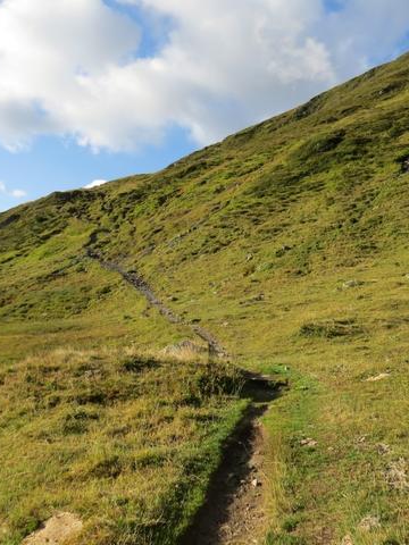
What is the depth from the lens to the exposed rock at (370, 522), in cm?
719.9
